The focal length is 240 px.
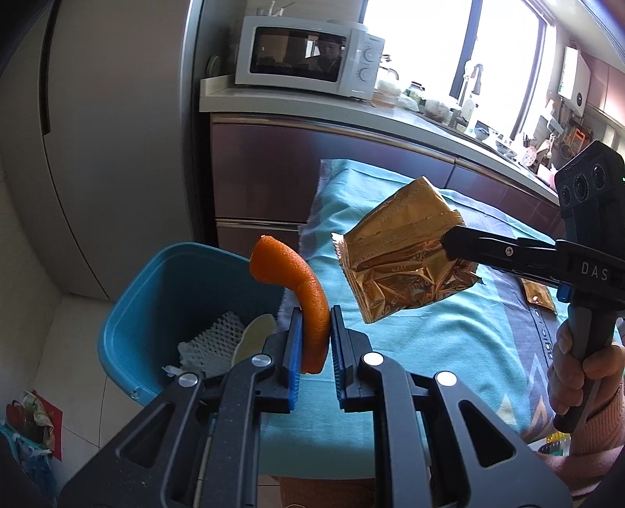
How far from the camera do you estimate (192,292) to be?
0.309 meters

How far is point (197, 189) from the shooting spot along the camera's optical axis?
1.950 ft

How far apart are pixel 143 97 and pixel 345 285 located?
551mm

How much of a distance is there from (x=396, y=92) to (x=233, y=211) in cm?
74.8

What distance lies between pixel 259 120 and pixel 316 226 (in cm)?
39.3

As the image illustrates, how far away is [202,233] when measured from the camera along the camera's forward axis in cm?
68.9

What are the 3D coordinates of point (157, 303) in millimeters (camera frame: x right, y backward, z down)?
(-209, -264, 68)

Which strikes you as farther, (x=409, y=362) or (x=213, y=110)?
(x=213, y=110)

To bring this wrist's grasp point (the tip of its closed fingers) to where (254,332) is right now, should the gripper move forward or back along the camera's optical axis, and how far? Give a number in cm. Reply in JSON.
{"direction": "forward", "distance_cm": 15.2}

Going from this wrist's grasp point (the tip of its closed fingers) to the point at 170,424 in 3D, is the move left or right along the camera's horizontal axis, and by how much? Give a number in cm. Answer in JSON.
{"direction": "left", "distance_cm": 4.1}

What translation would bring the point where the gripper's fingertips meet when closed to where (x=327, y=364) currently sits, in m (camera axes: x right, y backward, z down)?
(0.009, -0.025, 0.044)

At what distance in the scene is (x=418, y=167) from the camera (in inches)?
25.31

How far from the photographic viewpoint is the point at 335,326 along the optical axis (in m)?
0.106

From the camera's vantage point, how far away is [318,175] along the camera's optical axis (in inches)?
25.20

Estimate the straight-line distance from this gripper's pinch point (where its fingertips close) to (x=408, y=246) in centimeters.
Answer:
6.8

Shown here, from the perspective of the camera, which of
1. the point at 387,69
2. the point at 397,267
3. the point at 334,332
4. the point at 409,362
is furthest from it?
the point at 387,69

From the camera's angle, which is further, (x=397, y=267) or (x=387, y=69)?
(x=387, y=69)

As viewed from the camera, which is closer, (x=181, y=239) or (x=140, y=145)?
(x=140, y=145)

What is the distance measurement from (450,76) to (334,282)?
150.0 cm

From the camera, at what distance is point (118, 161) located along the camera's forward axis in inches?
16.37

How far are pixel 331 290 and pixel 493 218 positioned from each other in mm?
431

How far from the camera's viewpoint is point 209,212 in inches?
28.26

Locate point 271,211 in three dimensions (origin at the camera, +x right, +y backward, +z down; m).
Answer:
(-0.131, -0.708, -0.122)

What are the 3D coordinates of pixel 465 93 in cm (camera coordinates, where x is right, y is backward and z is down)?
(80.7, -88.3, -85.3)

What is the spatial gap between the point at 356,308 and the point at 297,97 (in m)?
0.568

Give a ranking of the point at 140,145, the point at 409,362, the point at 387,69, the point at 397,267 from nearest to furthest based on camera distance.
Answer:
the point at 397,267 → the point at 409,362 → the point at 140,145 → the point at 387,69

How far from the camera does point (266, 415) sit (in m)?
0.125
